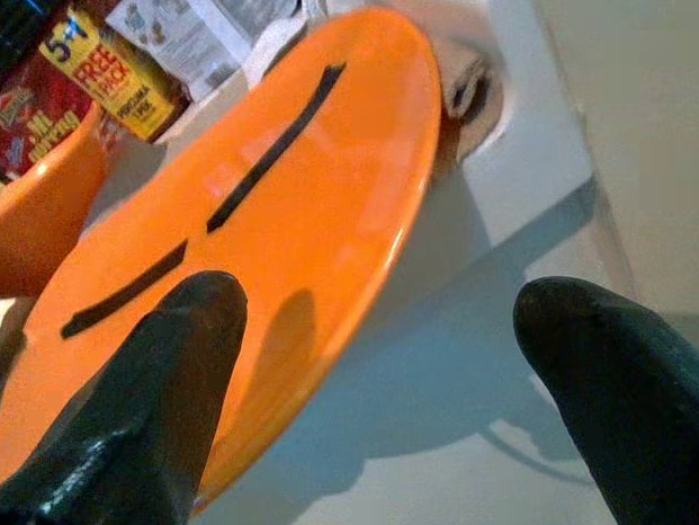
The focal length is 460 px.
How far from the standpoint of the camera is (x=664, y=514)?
6.3 cm

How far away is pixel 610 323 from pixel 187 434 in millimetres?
68

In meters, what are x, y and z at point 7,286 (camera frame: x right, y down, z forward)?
(-0.233, 0.016, 0.309)

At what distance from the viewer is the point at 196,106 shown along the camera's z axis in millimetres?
441

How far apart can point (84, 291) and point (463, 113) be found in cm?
20.5

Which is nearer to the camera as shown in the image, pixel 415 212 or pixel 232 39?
pixel 415 212

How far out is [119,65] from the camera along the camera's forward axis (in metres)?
0.424

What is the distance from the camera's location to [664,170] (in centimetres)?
15.2

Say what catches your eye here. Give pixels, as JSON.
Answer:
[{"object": "plate", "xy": [250, 252]}]

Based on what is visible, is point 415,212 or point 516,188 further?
point 516,188

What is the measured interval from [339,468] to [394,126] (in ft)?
0.577

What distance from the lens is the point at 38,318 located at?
0.781 feet

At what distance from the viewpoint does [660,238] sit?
172 mm

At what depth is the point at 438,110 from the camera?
12.2 centimetres

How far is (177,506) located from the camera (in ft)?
0.219

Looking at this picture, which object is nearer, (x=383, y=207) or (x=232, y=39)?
(x=383, y=207)

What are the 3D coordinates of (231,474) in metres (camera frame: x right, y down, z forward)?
(-0.024, 0.044, 0.094)

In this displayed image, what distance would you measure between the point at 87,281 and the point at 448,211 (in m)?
0.199
